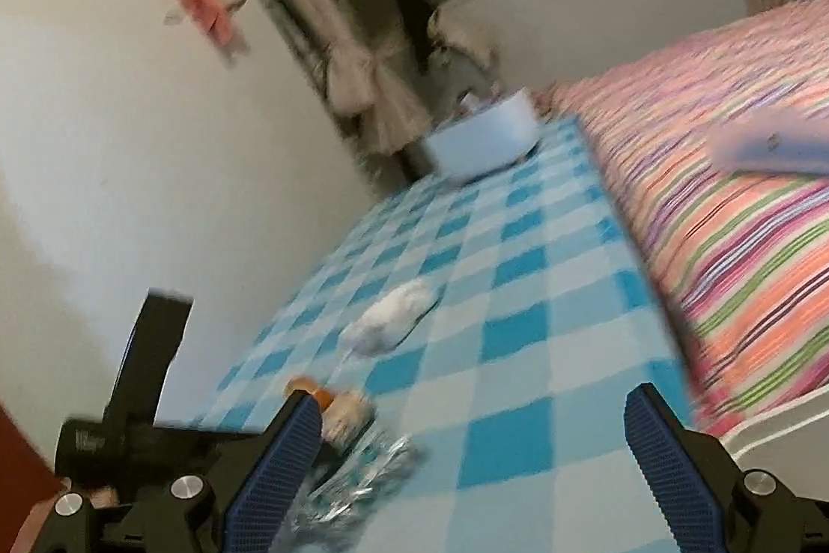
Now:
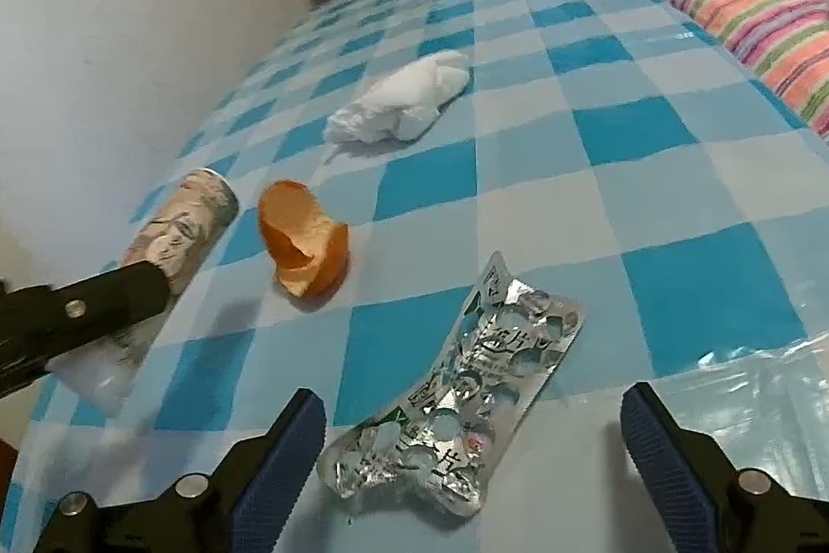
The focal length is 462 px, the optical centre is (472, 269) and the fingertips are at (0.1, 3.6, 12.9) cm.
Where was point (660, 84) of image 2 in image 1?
[552, 288]
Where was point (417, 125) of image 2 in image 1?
[396, 336]
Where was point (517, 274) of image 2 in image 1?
[413, 434]
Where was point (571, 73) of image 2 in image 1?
[500, 286]
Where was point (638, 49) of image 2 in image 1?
[555, 255]
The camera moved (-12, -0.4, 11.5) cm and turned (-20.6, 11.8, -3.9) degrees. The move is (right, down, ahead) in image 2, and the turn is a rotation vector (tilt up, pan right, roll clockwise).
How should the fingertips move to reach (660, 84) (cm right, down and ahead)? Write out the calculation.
Match in image 1: (552, 288)
Lens distortion: too large to triangulate
Depth by eye ≈ 24.2 cm
Right of the camera ≈ 11.2 cm
Down from the camera ≈ -11.0 cm
Offset = (right, down, depth) − fingertips = (11.2, -11.0, 24.2) − (0.1, 3.6, 12.9) = (11.1, -14.6, 11.3) cm
If I closed now, would that point be between the fingertips? no
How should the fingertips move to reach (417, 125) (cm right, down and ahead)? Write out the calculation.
Match in image 1: (396, 336)
Lens distortion: small
With the camera's turn undone = (396, 336) rotated by (20.6, -11.8, 3.9) degrees = (291, 157)
Parallax in x = 291 − 417 = -126 px
Pixels from centre = 291 − 472 = -181 px
Depth = (focal length × move right − pixels from centre × move ahead) / parallax = (462 × (-12) − (-181) × 11.5) / (-126) = (-5544 − (-2081.5)) / (-126) = -3462.5 / (-126) = 27.5 cm
Right of the camera ≈ -3.4 cm
Down from the camera ≈ -8.9 cm
Offset = (right, down, depth) − fingertips = (-3.4, -8.9, 27.5) − (0.1, 3.6, 12.9) = (-3.5, -12.5, 14.6) cm
If I closed now, would that point be between the fingertips? no
